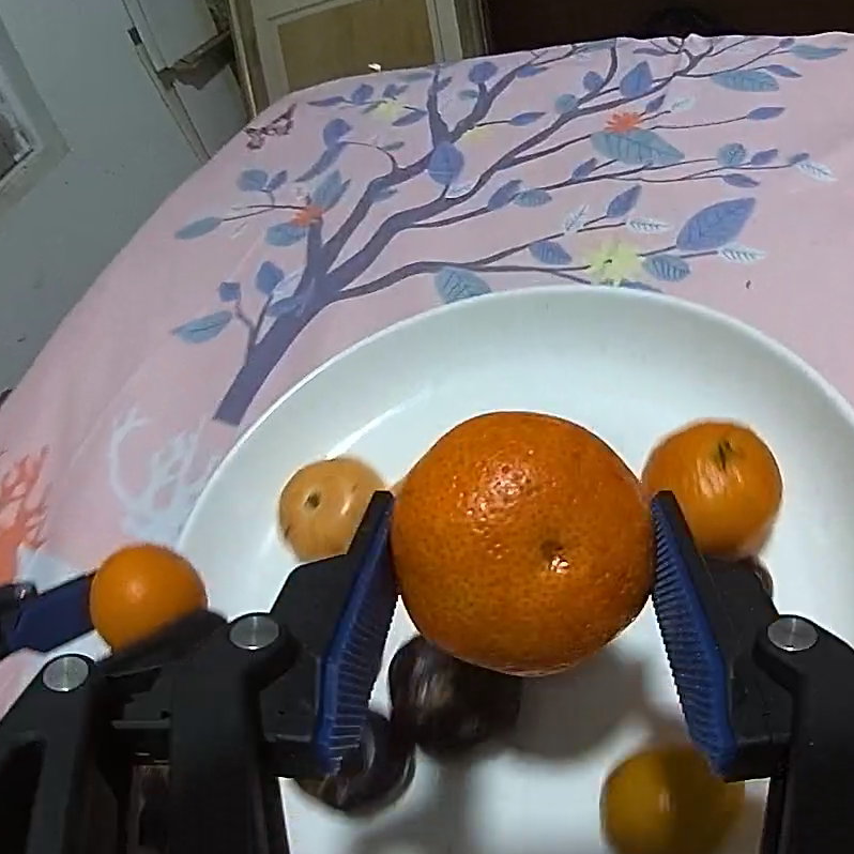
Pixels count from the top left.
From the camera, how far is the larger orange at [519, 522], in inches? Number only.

4.0

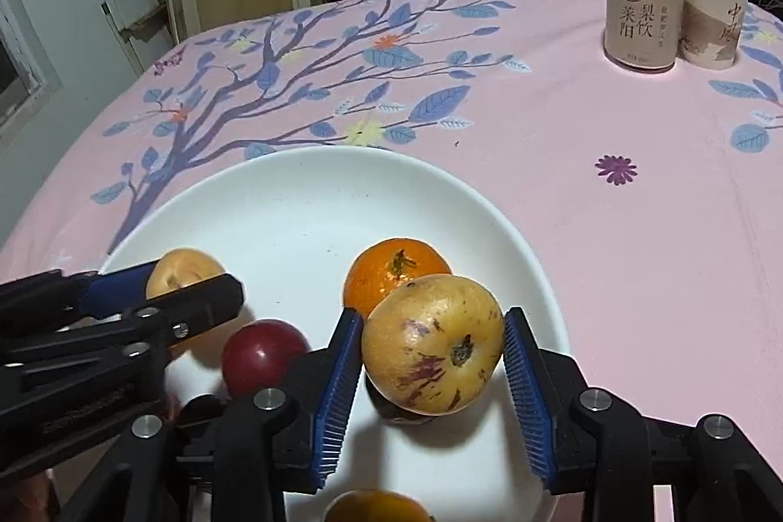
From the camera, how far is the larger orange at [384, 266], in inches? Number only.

6.2

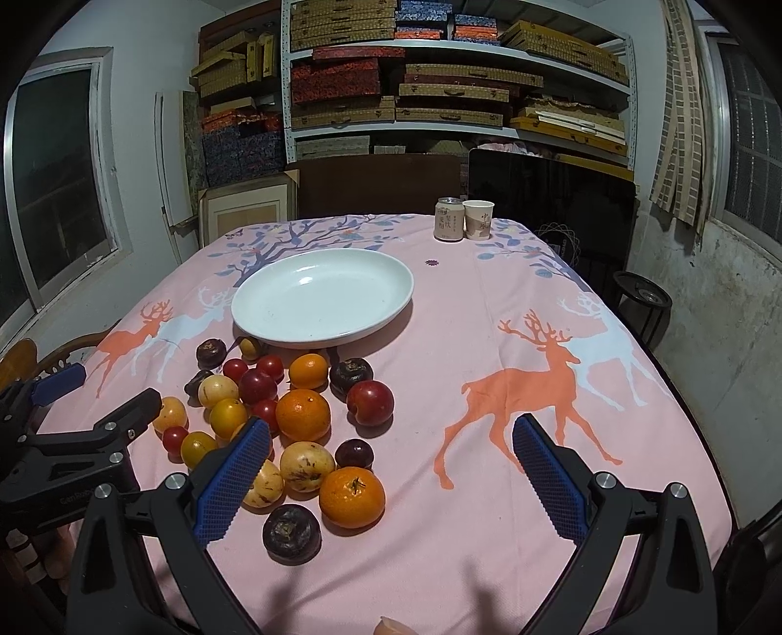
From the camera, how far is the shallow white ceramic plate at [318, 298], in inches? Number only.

17.0

